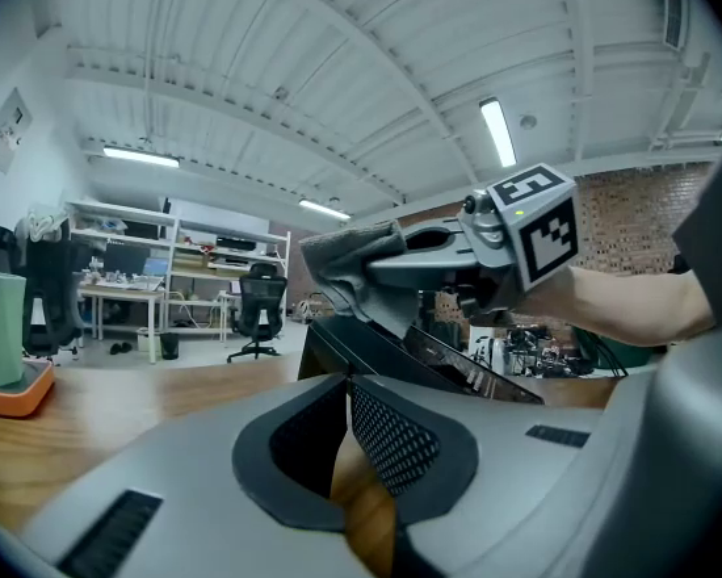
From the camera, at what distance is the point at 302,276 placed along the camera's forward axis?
4407mm

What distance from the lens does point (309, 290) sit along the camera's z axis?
4359 millimetres

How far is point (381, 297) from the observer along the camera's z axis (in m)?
0.17

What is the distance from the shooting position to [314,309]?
390.4 centimetres

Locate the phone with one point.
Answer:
(461, 365)

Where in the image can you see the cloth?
[356,255]

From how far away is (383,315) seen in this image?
0.17 metres

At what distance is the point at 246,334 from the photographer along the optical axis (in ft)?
5.54
